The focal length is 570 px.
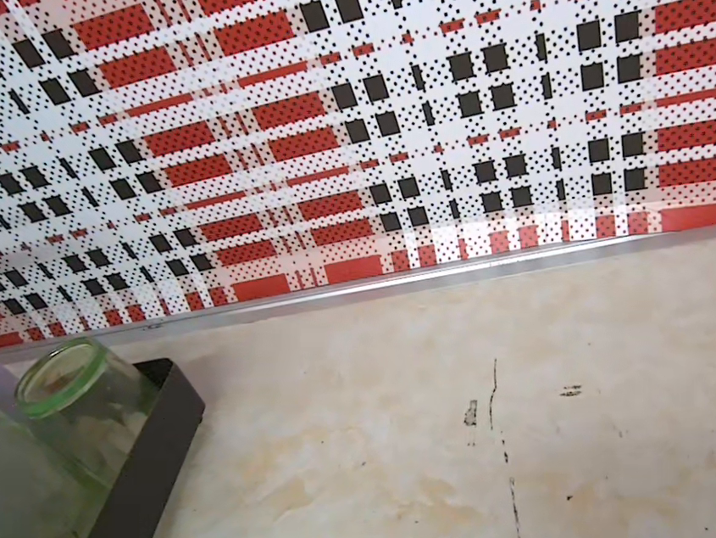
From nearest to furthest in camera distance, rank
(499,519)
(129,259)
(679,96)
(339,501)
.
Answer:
(499,519)
(339,501)
(679,96)
(129,259)

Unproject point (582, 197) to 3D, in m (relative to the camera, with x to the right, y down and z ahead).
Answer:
(0.228, -0.067, 0.544)

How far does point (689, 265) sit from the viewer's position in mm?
457

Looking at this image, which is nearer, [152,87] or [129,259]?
[152,87]

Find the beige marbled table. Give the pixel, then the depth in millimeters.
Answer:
[594,484], 349 millimeters

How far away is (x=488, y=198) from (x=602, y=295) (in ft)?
0.51

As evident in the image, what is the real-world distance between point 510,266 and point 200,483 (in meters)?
0.34

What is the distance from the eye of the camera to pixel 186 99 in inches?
22.27

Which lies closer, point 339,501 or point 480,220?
point 339,501

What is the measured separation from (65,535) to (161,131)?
13.65 inches

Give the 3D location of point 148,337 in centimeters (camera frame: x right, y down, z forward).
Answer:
(-23.3, 7.4, 70.1)

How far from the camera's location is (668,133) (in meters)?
0.48

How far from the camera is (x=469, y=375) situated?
457mm

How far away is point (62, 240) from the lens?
69.6 centimetres

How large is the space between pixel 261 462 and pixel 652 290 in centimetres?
35.0

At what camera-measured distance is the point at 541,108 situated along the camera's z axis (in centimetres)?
50.3

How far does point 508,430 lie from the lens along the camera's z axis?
40.4 cm

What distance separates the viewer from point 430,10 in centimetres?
47.4
